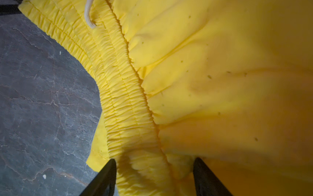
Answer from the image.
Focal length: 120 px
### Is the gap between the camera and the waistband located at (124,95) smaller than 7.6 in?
yes

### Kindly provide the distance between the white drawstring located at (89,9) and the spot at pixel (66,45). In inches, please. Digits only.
2.2

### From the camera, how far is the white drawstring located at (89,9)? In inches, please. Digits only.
4.7

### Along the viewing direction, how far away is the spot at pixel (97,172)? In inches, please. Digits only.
6.7

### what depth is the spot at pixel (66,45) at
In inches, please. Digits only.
5.8

